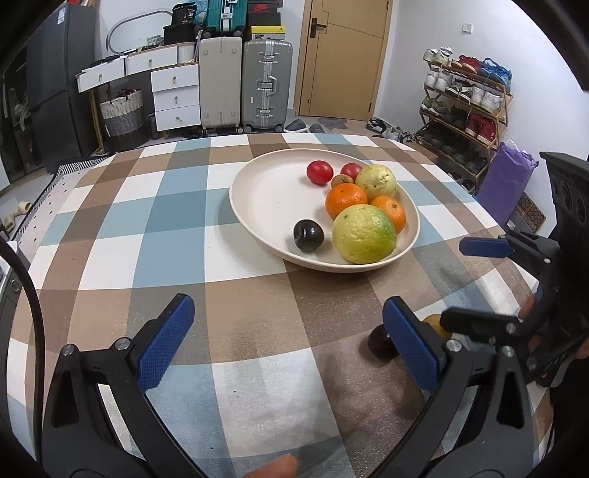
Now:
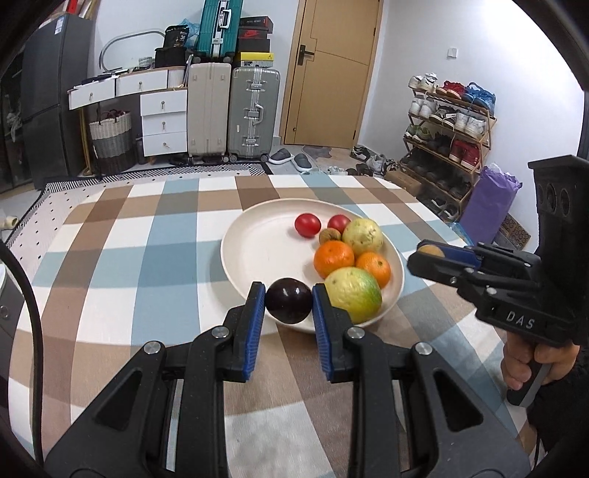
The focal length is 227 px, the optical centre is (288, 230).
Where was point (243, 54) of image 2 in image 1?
[254, 28]
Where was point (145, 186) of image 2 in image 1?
[156, 148]
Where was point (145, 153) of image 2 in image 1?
[159, 128]
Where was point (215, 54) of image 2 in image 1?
[225, 29]
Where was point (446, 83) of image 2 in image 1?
[462, 57]
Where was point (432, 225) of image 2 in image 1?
[448, 186]
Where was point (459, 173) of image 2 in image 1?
[476, 148]
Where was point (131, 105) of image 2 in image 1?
[141, 83]
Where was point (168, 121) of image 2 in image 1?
[181, 96]
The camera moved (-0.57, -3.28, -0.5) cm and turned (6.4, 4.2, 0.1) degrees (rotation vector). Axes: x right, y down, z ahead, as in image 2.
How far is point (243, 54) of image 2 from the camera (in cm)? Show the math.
In image 1: (254, 28)
Lens distortion: too large to triangulate
Depth ≈ 123.7 cm
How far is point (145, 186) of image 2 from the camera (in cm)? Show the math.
In image 1: (156, 148)
Lens distortion: too large to triangulate
Depth ≈ 33.9 cm
